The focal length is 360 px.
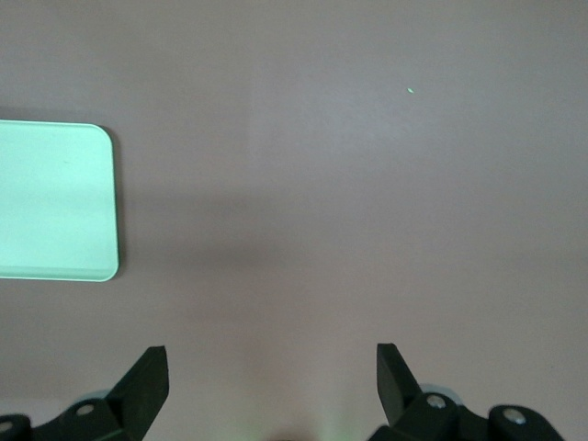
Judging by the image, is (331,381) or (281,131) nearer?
(281,131)

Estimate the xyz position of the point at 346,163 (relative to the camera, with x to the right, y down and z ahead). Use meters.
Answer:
(0.083, -0.097, 0.584)

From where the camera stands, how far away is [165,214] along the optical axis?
0.602 meters

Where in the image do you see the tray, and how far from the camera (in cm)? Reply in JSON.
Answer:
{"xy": [56, 197], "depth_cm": 59.4}

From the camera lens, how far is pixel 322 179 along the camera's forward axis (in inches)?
23.21

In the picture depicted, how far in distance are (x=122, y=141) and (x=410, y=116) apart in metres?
0.468

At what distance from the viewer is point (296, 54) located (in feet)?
1.804

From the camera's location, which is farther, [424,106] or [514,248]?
[514,248]

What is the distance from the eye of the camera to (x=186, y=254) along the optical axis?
0.617 metres

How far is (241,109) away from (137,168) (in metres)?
0.198

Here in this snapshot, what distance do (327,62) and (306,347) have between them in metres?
0.491

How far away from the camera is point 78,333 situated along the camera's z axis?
2.128 feet

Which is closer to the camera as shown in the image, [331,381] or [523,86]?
[523,86]

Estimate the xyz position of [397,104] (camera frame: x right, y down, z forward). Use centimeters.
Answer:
(16.1, -18.8, 56.5)

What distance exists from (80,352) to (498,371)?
783 millimetres

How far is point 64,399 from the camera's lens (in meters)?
0.678

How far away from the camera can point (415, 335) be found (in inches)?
25.48

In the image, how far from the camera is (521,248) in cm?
61.2
